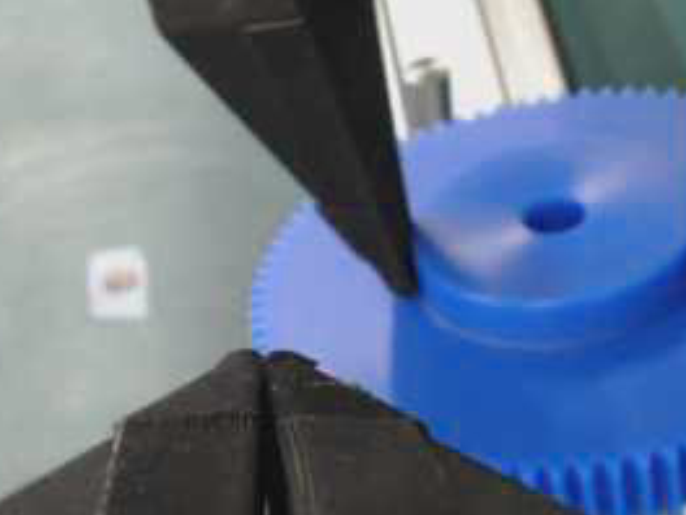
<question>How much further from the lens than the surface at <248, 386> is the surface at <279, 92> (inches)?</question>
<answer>4.8 inches</answer>
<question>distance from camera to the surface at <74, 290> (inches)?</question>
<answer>20.3 inches</answer>
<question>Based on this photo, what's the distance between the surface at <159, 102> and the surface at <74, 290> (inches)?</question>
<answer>3.7 inches</answer>
